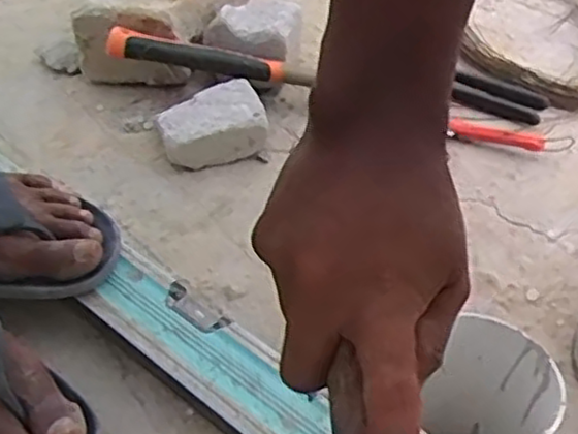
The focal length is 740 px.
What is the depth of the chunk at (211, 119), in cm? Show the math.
Endpoints: (162, 144), (265, 109)
Physical size ≈ 10.9 cm
Size in pixels = sqrt((265 - 162)^2 + (144 - 109)^2) = 109 px
Distance from the camera = focal length * physical size / size in pixels = 740 * 10.9 / 109 = 74.0 cm
